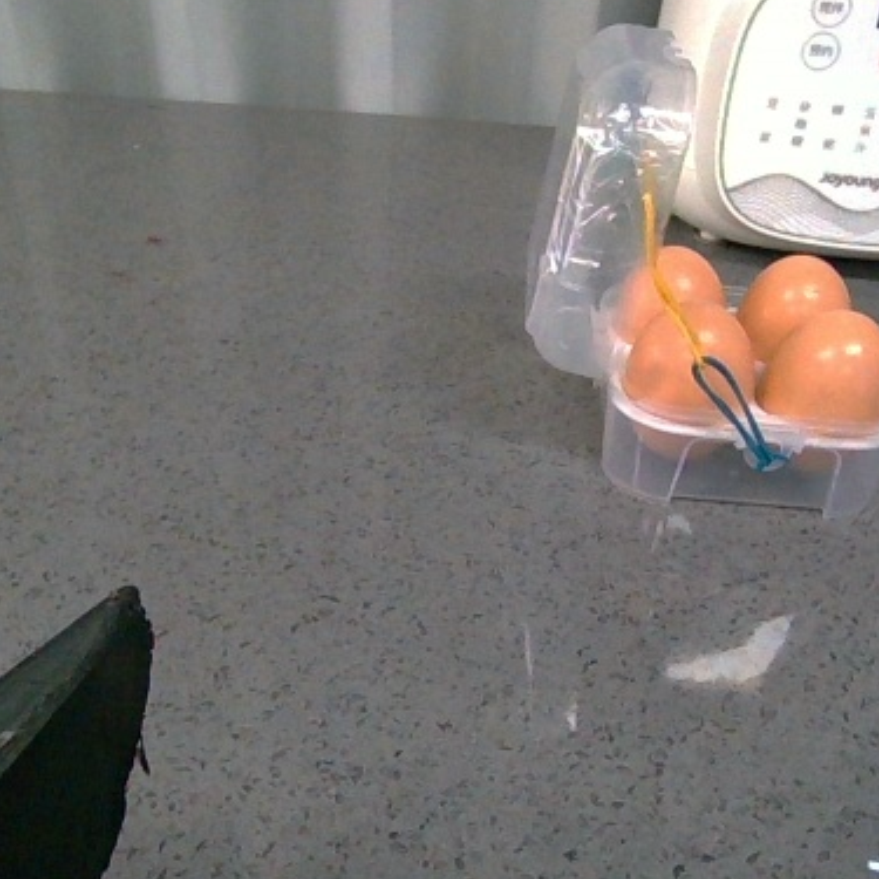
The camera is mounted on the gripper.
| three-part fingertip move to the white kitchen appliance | 19.3cm right, 2.2cm up, 39.6cm forward. |
